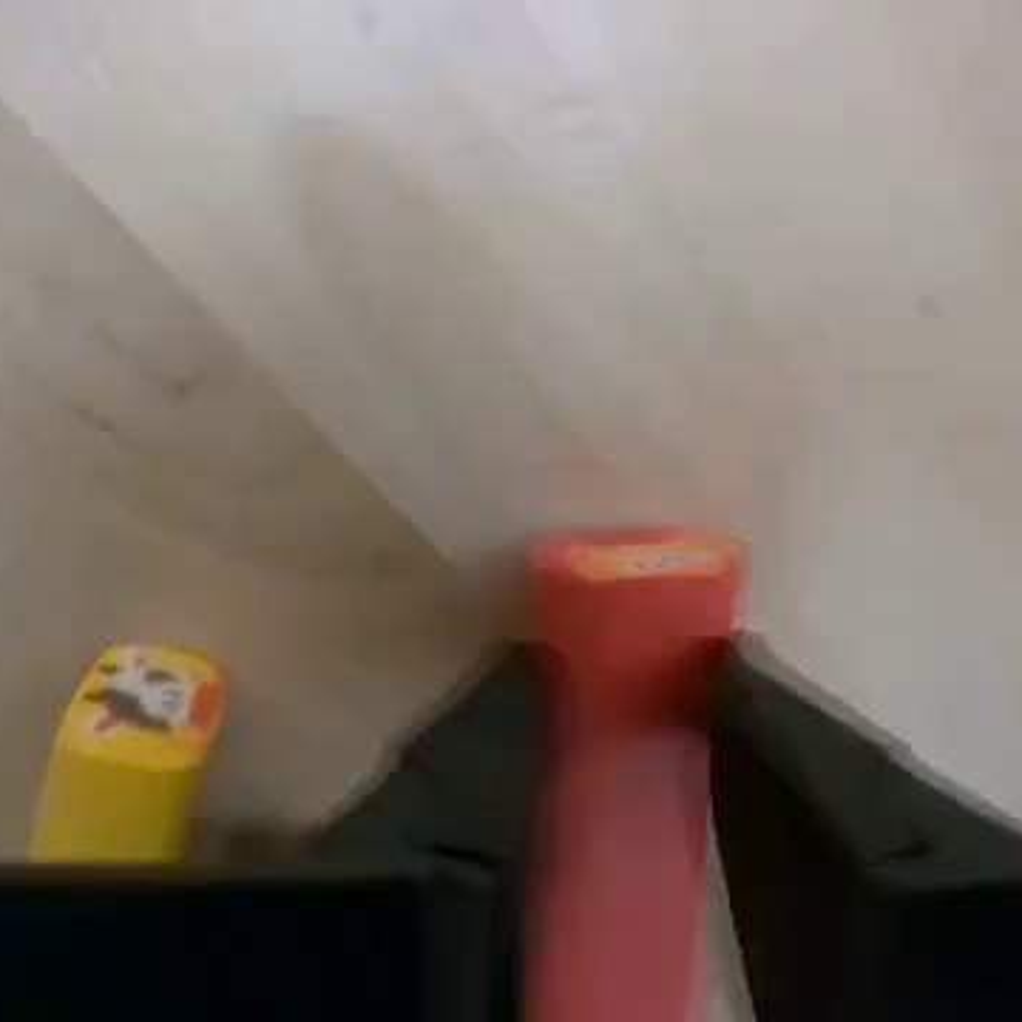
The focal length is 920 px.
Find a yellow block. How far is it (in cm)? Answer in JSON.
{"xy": [117, 765], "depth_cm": 9.4}
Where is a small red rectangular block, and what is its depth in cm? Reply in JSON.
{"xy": [628, 722], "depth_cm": 10.7}
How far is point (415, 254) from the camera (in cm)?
10.4
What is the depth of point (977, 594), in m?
0.126
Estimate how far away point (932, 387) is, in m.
0.117
